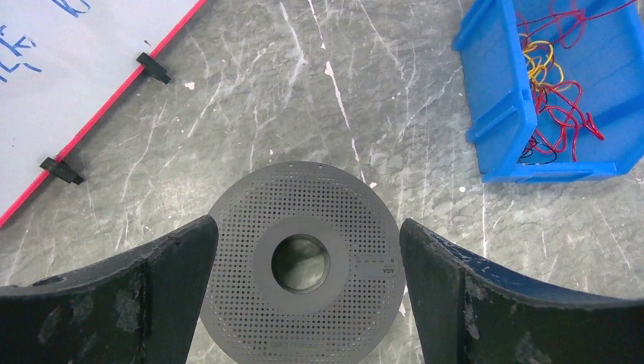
If this photo were rotated a quarter turn anticlockwise, which part would the blue bin @ [602, 62] end up in, top or bottom?
(A) top
(B) bottom
A
If the blue bin @ [602, 62] is the target, which direction of camera turn would worsen the aim, left or right?
(A) right
(B) left
B
